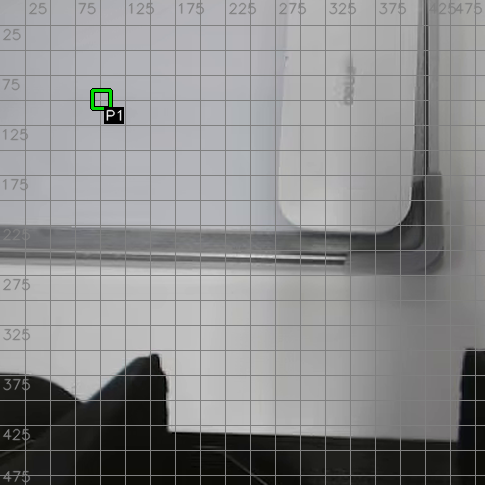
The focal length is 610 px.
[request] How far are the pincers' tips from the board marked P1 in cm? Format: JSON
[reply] {"value_cm": 25.5}
